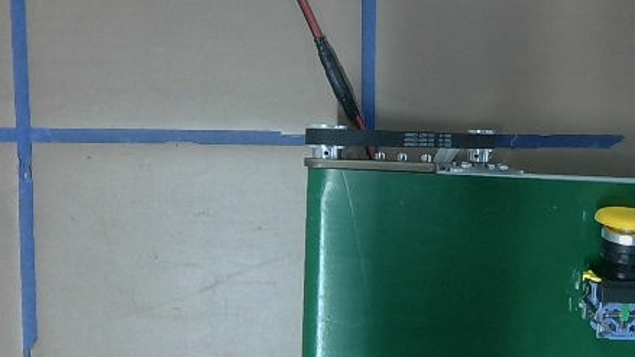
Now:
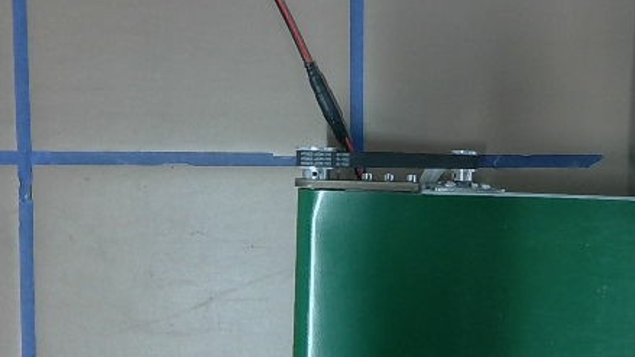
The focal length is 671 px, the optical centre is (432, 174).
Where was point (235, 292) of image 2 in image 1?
[242, 275]
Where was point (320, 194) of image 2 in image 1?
[330, 173]
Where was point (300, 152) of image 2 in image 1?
[309, 130]
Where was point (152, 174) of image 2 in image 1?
[156, 152]
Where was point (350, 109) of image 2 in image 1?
[362, 86]
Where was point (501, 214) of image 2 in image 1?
[519, 196]
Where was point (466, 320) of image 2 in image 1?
[482, 306]
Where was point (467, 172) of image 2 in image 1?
[484, 152]
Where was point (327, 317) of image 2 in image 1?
[338, 302]
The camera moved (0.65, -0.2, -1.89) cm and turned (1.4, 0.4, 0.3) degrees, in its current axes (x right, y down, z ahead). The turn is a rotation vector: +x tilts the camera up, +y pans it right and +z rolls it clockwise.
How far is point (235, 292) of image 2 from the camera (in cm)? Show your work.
Match in image 1: (242, 275)
Lens distortion: small
With the camera's turn undone = (242, 275) rotated by (-1.4, -0.4, -0.3) degrees = (237, 293)
Disparity in x = 237 − 235 = 2 px, too small to triangulate
Depth by eye ≈ 49.9 cm
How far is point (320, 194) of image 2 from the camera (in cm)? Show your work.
Match in image 1: (330, 173)
Lens distortion: small
With the camera's turn undone = (330, 173) rotated by (-1.4, -0.4, -0.3) degrees = (325, 190)
Disparity in x = 325 − 320 = 5 px, too small to triangulate
Depth by eye ≈ 42.7 cm
